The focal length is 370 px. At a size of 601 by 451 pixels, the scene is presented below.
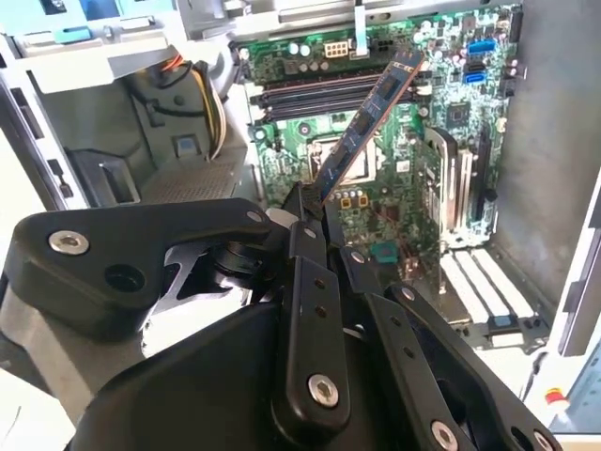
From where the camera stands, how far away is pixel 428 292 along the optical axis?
0.38 meters

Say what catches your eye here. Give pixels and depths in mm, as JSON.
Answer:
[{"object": "ram", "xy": [367, 117], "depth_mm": 146}, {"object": "green motherboard", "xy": [394, 216], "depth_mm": 408}]

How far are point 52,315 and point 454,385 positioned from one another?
0.09 meters

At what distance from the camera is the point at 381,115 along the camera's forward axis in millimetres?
138

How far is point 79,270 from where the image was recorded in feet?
0.21

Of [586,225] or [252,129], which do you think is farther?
[252,129]

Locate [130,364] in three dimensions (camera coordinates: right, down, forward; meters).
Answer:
(-0.030, 0.025, 0.065)

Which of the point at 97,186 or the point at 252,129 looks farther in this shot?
the point at 252,129

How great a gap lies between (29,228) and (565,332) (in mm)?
347

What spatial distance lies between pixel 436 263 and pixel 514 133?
143mm

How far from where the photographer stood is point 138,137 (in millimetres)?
357

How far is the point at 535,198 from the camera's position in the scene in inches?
13.06

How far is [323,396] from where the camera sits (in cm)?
6.1

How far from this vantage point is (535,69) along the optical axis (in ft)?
1.00

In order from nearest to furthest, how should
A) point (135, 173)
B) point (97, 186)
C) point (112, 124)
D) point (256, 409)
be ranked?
point (256, 409), point (97, 186), point (112, 124), point (135, 173)

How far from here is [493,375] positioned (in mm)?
90

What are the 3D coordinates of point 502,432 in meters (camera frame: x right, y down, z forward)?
(0.041, 0.042, 0.073)

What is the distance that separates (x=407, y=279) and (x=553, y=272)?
132mm
